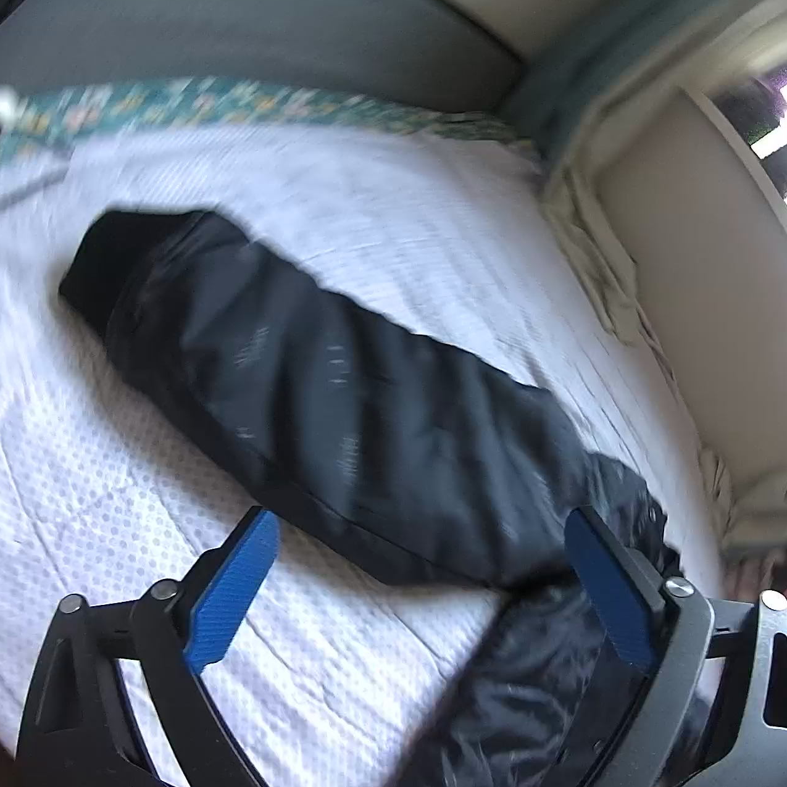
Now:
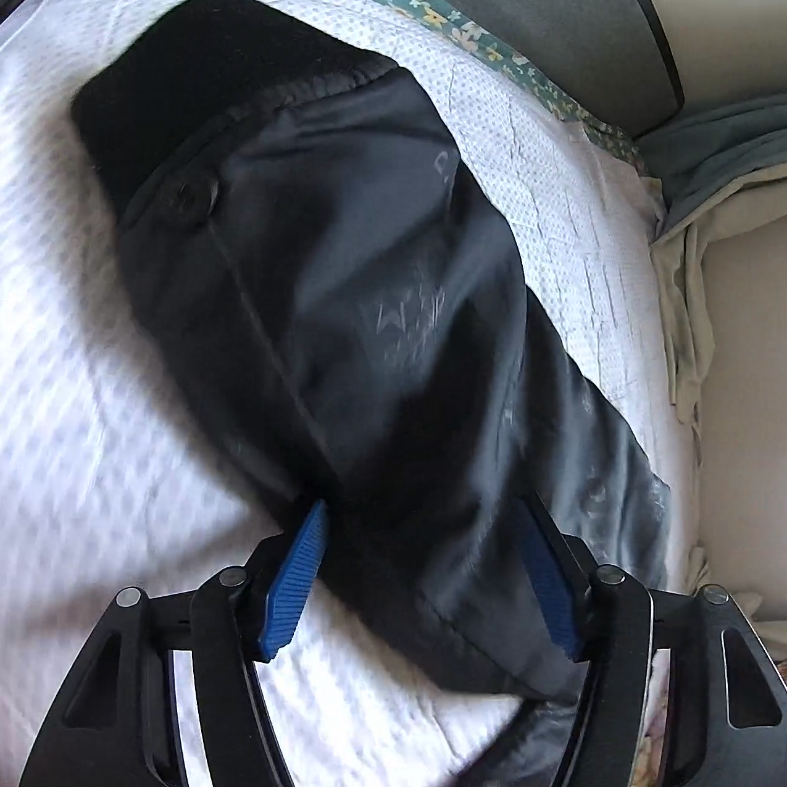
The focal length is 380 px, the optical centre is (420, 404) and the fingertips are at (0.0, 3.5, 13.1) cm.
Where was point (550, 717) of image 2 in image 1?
[527, 615]
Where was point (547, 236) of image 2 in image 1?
[397, 243]
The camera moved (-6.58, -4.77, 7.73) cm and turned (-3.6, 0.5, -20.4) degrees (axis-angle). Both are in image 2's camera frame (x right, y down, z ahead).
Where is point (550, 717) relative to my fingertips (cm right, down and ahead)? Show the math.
Same point in image 1: (527, 615)
Lens distortion: too large to triangulate
Estimated depth ≈ 18.6 cm
Right of the camera ≈ 9.1 cm
Down from the camera ≈ 21.8 cm
From the fingertips = (right, down, depth) - fingertips = (9.1, 21.8, 18.6) - (0.0, 3.5, 13.1) = (9.1, 18.3, 5.5) cm
Between the fingers? no
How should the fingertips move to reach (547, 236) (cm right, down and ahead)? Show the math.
Same point in image 1: (397, 243)
Lens distortion: too large to triangulate
Estimated depth ≈ 26.6 cm
Right of the camera ≈ 10.0 cm
Down from the camera ≈ -13.3 cm
From the fingertips = (right, down, depth) - fingertips = (10.0, -13.3, 26.6) - (0.0, 3.5, 13.1) = (10.0, -16.8, 13.5) cm
Between the fingers? no
